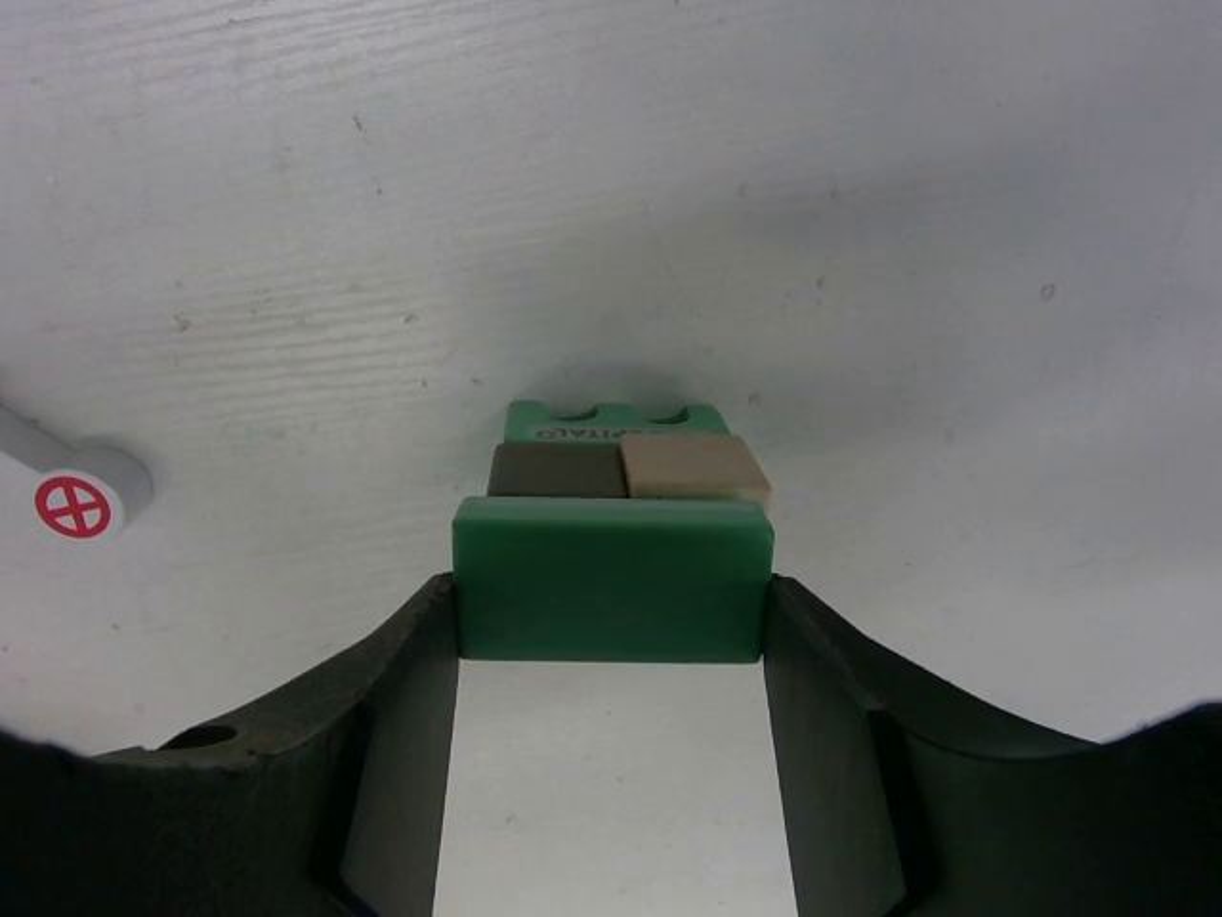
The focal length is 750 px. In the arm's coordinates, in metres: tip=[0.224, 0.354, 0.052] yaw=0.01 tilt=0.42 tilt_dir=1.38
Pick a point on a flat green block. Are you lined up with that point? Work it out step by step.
Flat green block: at (611, 579)
Where the gripper would land: (619, 560)
Offset right in the picture ≈ -0.003 m
Offset up in the picture ≈ 0.005 m (measured in the arm's xy plane; from this camera angle, the point appears below the landing spot)
Picture right, in the arm's axes = (cos(yaw), sin(yaw)) = (cos(0.01), sin(0.01)) = (1.000, 0.010)
Picture up, in the arm's axes = (-sin(yaw), cos(yaw)) = (-0.010, 1.000)
Move = offset right * picture right + offset up * picture up = -0.003 * (1.000, 0.010) + 0.005 * (-0.010, 1.000) = (-0.003, 0.005) m
Goal = tip + move = (0.224, 0.354) + (-0.003, 0.005) = (0.221, 0.359) m
Distance to move = sqrt((-0.003)^2 + 0.005^2) = 0.006 m
Lined up (within 0.02 m)? 0.006 < 0.02, so yes
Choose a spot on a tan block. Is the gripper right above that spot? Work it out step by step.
Tan block: at (699, 467)
Where the gripper would land: (619, 560)
Offset right in the picture ≈ 0.018 m
Offset up in the picture ≈ 0.012 m
Picture right, in the arm's axes = (cos(yaw), sin(yaw)) = (cos(0.01), sin(0.01)) = (1.000, 0.010)
Picture up, in the arm's axes = (-sin(yaw), cos(yaw)) = (-0.010, 1.000)
Move = offset right * picture right + offset up * picture up = 0.018 * (1.000, 0.010) + 0.012 * (-0.010, 1.000) = (0.018, 0.012) m
Goal = tip + move = (0.224, 0.354) + (0.018, 0.012) = (0.242, 0.366) m
Distance to move = sqrt(0.018^2 + 0.012^2) = 0.022 m
Lined up (within 0.02 m)? 0.022 >= 0.02, so no
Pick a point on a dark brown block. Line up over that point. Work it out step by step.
Dark brown block: at (556, 470)
Where the gripper would land: (619, 560)
Offset right in the picture ≈ -0.012 m
Offset up in the picture ≈ 0.012 m
Picture right, in the arm's axes = (cos(yaw), sin(yaw)) = (cos(0.01), sin(0.01)) = (1.000, 0.010)
Picture up, in the arm's axes = (-sin(yaw), cos(yaw)) = (-0.010, 1.000)
Move = offset right * picture right + offset up * picture up = -0.012 * (1.000, 0.010) + 0.012 * (-0.010, 1.000) = (-0.012, 0.012) m
Goal = tip + move = (0.224, 0.354) + (-0.012, 0.012) = (0.212, 0.366) m
Distance to move = sqrt((-0.012)^2 + 0.012^2) = 0.017 m
Lined up before the move (within 0.02 m)? 0.017 < 0.02, so yes
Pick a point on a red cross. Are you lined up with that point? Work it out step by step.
Red cross: at (77, 507)
Where the gripper would land: (619, 560)
Offset right in the picture ≈ -0.136 m
Offset up in the picture ≈ -0.011 m (measured in the arm's xy plane; from this camera angle, the point appears above the landing spot)
Picture right, in the arm's axes = (cos(yaw), sin(yaw)) = (cos(0.01), sin(0.01)) = (1.000, 0.010)
Picture up, in the arm's axes = (-sin(yaw), cos(yaw)) = (-0.010, 1.000)
Move = offset right * picture right + offset up * picture up = -0.136 * (1.000, 0.010) + (-0.011) * (-0.010, 1.000) = (-0.136, -0.012) m
Goal = tip + move = (0.224, 0.354) + (-0.136, -0.012) = (0.088, 0.342) m
Distance to move = sqrt((-0.136)^2 + (-0.012)^2) = 0.137 m
Lined up (within 0.02 m)? 0.137 >= 0.02, so no
